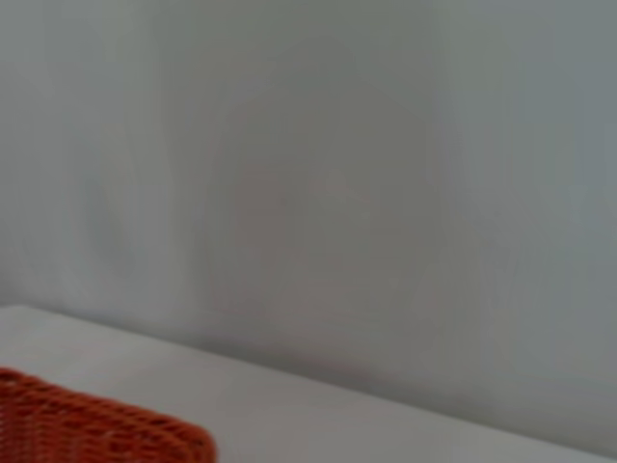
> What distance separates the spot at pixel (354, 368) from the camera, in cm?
Roughly 53.0 cm from the viewpoint.
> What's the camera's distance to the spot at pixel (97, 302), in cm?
Looks like 68.5 cm.
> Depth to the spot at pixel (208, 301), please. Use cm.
The spot at pixel (208, 301) sits about 59.6 cm away.
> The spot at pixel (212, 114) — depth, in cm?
Approximately 50.9 cm.
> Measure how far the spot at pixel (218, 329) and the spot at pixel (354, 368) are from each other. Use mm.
It comes to 155 mm.
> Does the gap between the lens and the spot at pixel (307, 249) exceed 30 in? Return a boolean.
false
